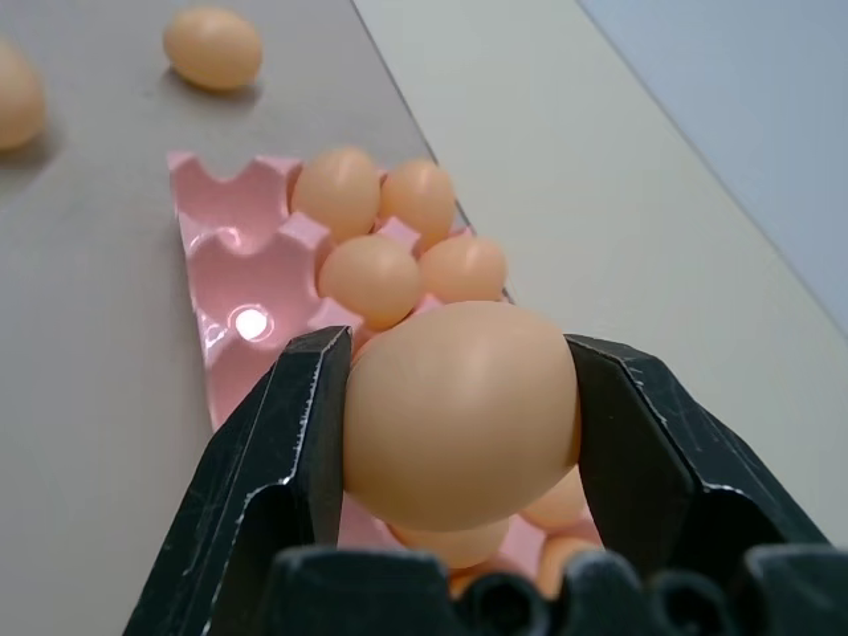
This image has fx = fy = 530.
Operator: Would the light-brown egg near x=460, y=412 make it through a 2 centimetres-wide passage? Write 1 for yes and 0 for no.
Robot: 0
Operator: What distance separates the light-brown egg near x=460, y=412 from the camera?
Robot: Somewhere near 8 centimetres.
